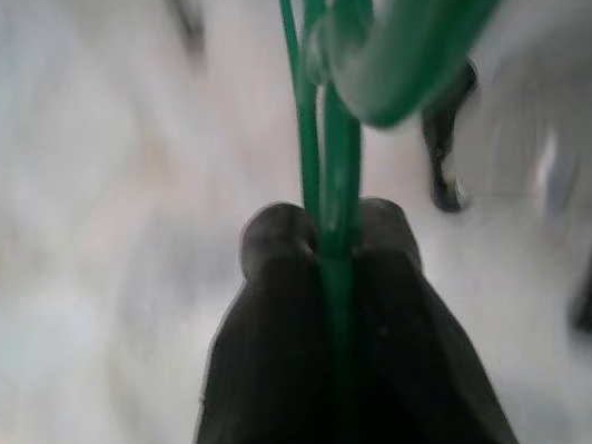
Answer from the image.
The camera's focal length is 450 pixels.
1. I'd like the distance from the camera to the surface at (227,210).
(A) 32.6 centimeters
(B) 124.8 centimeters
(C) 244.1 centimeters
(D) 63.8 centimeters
D
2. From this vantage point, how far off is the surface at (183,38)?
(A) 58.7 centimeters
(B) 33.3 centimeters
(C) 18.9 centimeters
A
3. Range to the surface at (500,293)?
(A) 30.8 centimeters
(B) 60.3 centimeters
B
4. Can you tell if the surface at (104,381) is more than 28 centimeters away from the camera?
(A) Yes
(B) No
A
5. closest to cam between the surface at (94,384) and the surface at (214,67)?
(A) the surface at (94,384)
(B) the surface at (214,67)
B
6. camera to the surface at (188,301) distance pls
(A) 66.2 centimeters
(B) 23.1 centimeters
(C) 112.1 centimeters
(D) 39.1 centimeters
A
